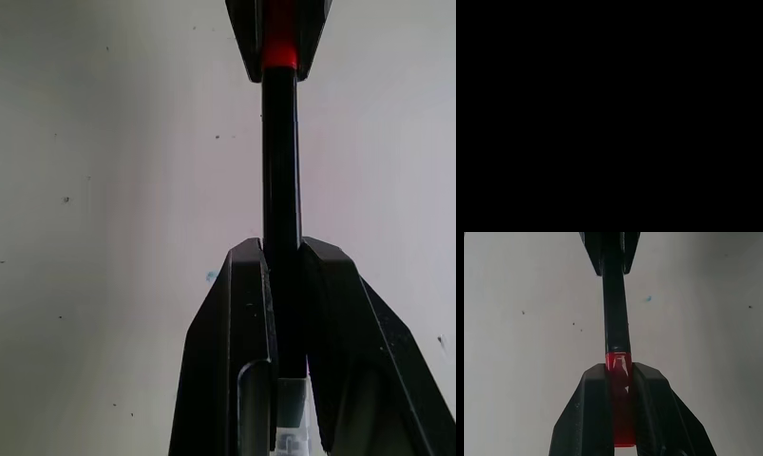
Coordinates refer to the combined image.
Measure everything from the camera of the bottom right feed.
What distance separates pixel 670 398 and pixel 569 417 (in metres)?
0.03

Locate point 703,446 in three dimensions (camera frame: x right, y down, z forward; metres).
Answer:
(0.022, 0.025, 0.062)

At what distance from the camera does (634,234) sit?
0.11 meters

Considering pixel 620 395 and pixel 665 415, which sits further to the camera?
pixel 620 395

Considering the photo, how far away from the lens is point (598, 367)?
3.51 inches

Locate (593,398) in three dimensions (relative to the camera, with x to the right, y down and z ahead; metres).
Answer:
(-0.005, 0.015, 0.070)

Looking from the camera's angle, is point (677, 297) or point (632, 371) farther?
point (677, 297)

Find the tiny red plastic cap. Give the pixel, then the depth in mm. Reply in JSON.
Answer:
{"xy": [619, 370], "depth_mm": 89}

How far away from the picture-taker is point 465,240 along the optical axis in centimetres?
28.1

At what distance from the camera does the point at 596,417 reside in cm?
6.4

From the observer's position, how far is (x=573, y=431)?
0.06 meters

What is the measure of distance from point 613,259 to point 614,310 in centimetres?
2.5

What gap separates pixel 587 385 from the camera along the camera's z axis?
0.07 meters

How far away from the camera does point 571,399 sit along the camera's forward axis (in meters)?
0.07

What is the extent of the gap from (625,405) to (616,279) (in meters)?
0.05

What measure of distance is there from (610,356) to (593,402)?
0.03 meters

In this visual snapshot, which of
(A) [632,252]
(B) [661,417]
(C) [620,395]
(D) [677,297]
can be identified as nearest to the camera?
(B) [661,417]

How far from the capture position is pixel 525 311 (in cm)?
19.3
